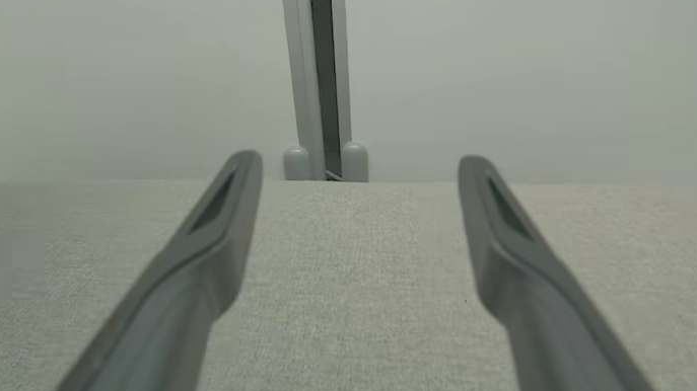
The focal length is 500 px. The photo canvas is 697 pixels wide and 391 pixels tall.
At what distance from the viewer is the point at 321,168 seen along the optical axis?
759 millimetres

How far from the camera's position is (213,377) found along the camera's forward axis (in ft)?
0.75

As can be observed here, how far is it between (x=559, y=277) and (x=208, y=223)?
59 mm

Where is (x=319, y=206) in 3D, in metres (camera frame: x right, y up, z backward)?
(-0.021, -0.007, -0.372)

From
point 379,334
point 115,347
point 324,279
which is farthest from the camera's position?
point 324,279

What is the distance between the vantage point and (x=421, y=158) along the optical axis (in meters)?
0.74

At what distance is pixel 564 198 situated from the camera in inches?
14.32

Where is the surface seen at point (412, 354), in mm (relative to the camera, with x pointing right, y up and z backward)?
(30, -74, -232)

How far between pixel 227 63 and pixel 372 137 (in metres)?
0.23

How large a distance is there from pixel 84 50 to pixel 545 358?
788 mm

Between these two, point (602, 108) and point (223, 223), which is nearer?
point (223, 223)

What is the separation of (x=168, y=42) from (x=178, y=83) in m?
0.06

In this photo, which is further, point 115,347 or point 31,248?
point 31,248

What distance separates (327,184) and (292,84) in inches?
12.94

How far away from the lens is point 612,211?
34.1 centimetres

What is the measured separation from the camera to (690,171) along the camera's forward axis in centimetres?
69.8

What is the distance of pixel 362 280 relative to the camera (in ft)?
0.93

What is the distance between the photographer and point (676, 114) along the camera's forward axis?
662 millimetres

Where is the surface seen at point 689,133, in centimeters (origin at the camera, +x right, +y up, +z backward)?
(48.0, 8.8, -67.2)

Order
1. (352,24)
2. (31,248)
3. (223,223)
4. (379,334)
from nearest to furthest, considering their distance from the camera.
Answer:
(223,223) → (379,334) → (31,248) → (352,24)

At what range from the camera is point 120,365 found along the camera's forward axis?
0.06 meters

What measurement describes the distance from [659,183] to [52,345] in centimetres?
76.7

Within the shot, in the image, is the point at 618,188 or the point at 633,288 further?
the point at 618,188
